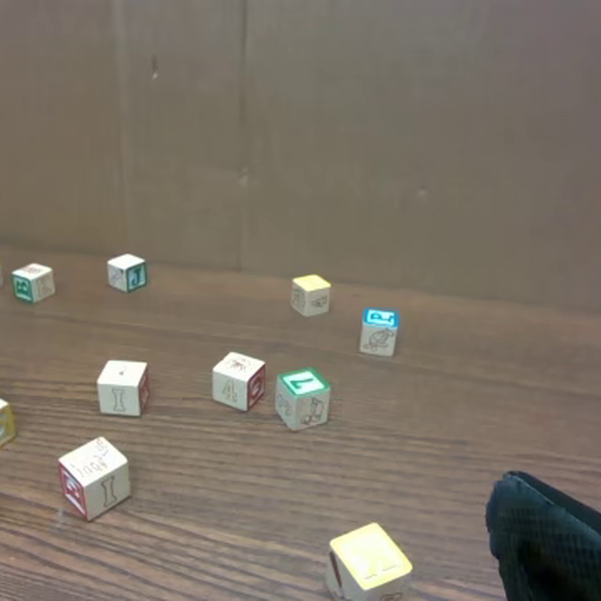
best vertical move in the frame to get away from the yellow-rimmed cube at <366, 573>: up
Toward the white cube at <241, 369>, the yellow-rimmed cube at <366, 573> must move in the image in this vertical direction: up.
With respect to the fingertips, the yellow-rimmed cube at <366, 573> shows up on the right side of the frame.
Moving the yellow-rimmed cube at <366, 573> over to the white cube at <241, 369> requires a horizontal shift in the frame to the left.
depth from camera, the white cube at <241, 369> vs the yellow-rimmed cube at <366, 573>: farther
